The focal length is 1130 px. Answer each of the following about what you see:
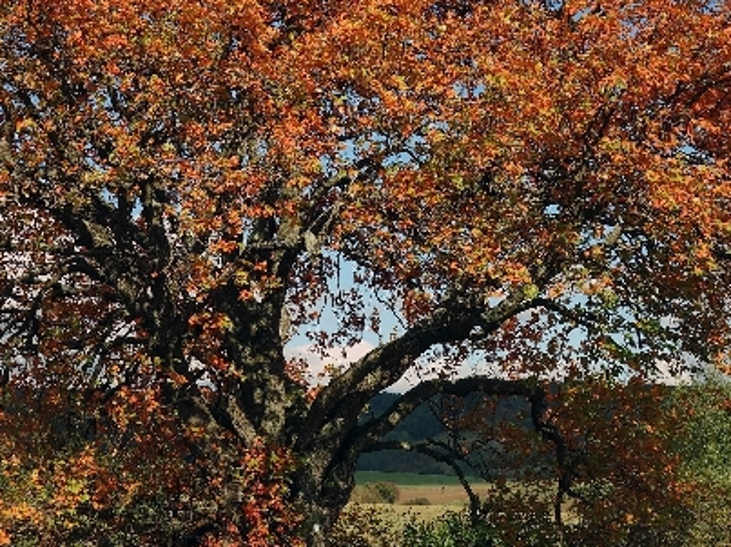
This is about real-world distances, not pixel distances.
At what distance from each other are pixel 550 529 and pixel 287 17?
1264cm

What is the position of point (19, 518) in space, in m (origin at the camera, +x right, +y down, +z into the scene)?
(-5.80, 4.08, 18.96)

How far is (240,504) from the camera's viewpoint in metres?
21.1

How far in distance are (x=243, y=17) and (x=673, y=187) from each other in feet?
23.8

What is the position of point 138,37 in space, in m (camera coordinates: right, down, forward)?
(-3.58, -3.73, 17.41)

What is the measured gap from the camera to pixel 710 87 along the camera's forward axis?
1919 cm

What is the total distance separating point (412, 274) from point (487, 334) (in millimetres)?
3174

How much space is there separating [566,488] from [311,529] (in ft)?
20.2

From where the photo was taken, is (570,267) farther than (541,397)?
No

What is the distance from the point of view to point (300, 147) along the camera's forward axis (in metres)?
17.5

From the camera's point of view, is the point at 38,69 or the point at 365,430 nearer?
the point at 38,69

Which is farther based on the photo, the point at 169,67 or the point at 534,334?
the point at 534,334

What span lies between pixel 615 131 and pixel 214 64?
6.47 meters

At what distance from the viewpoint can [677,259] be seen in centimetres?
1848

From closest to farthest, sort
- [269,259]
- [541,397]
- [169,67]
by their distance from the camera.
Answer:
[169,67]
[269,259]
[541,397]

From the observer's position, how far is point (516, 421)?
25901mm

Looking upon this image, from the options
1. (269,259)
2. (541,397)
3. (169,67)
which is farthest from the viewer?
(541,397)

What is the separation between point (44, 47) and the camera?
60.0 feet

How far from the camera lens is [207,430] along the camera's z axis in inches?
861

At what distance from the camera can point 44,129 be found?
1764 centimetres

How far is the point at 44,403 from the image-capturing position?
21.6m

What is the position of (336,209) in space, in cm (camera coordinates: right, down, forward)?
(-53, -117, 2017)

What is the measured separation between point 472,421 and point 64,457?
9.86m
